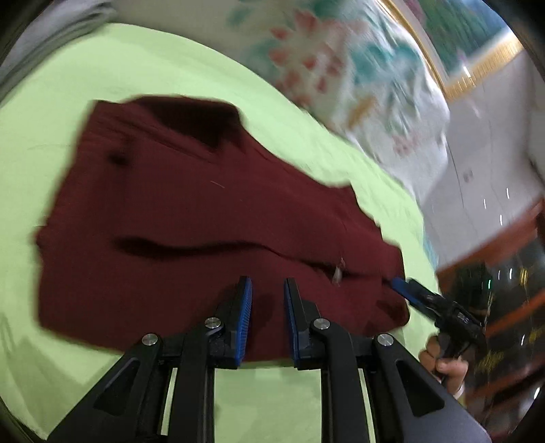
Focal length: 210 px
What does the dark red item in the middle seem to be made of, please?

It seems to be made of soft fabric.

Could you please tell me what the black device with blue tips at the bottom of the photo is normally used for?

It is normally used for gripping and picking things up.

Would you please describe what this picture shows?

A maroon piece of cloth lies folded on a pale green surface in front of a black gripper with blue tips, with a white floral cloth behind it and a hand holding a similar gripper at the right.

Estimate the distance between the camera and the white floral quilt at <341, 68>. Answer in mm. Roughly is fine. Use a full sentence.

The white floral quilt at <341, 68> has a depth from the camera of 339 millimeters.

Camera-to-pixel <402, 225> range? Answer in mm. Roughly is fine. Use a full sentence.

From the viewpoint of this photo, pixel <402, 225> is 558 millimeters away.

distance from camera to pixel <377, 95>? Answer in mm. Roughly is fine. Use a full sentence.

Pixel <377, 95> is at a depth of 414 millimeters.

